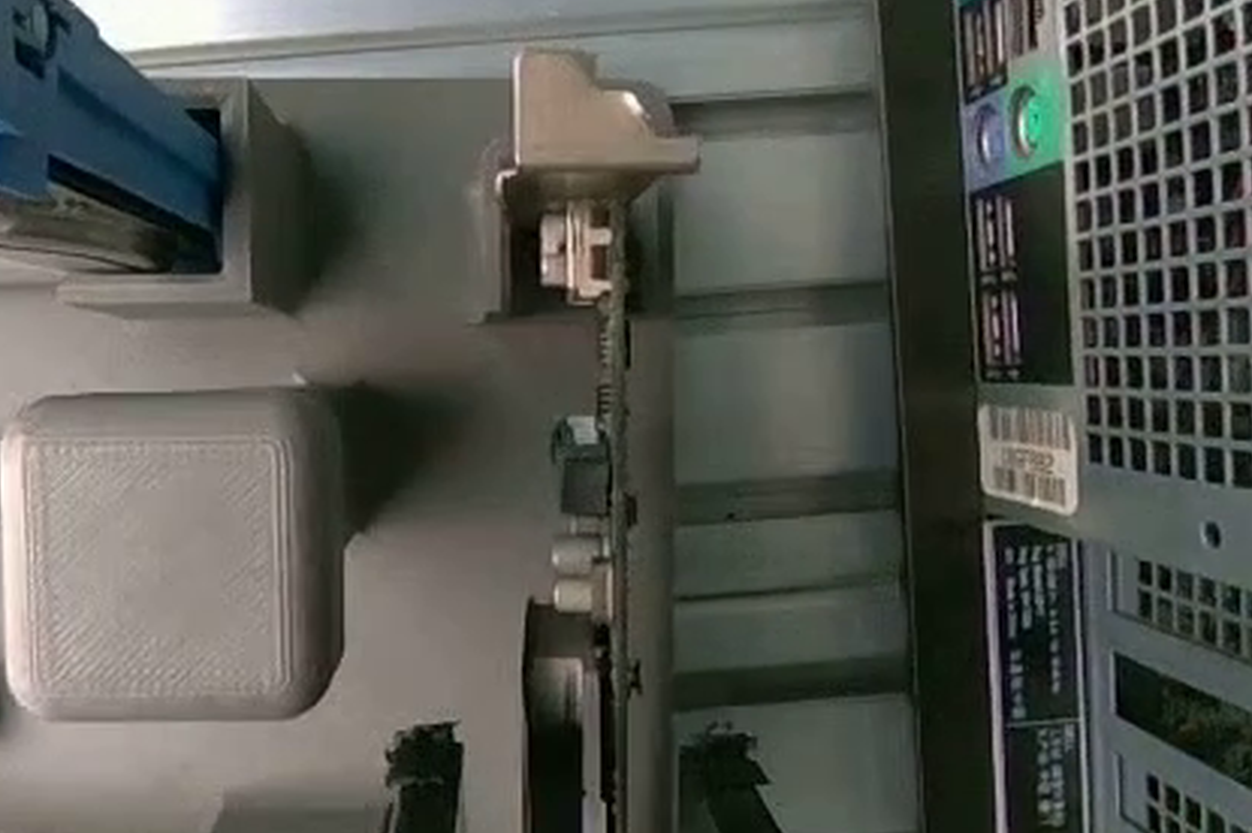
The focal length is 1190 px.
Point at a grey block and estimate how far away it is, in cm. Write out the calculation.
Position in the image: (170, 523)
Opposite edges: (5, 559), (343, 552)
Apparent span = √((343 - 5)² + (559 - 552)²) = 338 px
Real span ≈ 2.9 cm
Depth = focal length × real span / apparent span = 1190 × 2.9 / 338 = 10.2 cm
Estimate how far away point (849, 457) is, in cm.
24.9
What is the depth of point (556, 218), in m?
0.179
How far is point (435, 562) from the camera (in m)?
0.245
